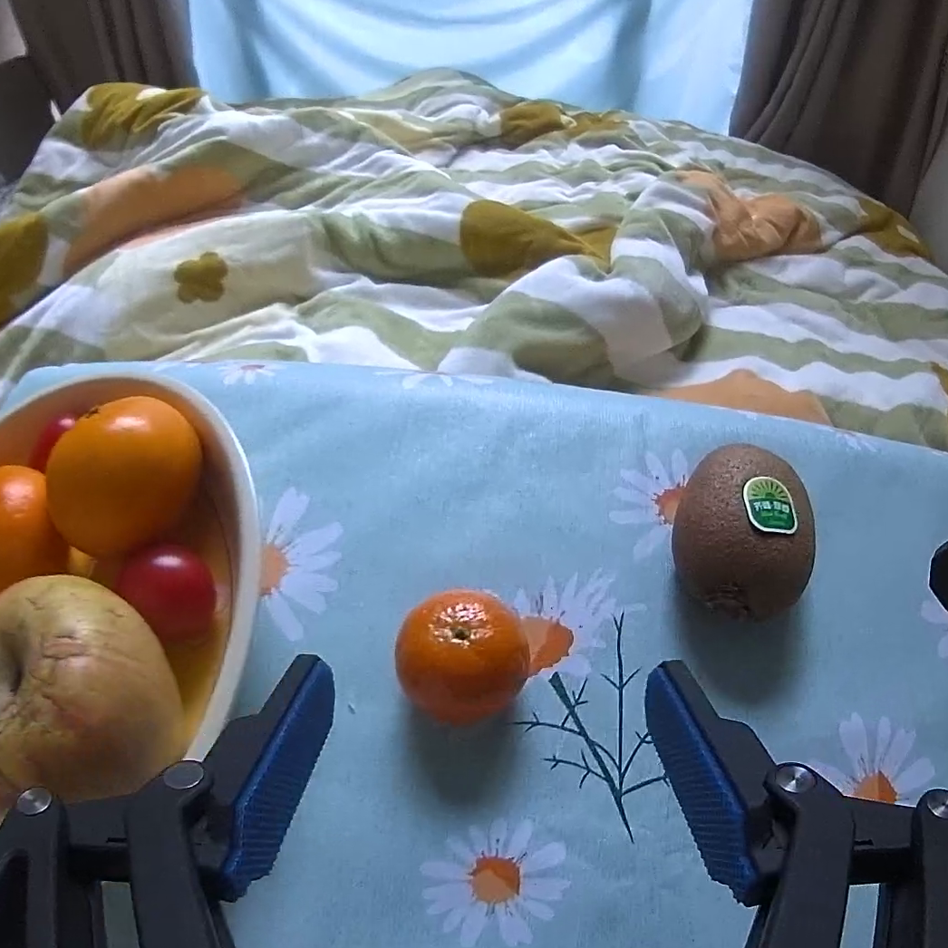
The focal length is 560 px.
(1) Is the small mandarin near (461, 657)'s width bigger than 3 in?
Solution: nope
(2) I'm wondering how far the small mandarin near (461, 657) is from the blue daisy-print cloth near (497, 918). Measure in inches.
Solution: Just about 3.1 in.
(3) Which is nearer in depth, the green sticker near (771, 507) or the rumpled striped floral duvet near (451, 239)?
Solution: That's the green sticker.
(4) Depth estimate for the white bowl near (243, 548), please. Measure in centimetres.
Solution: Approximately 14.6 cm.
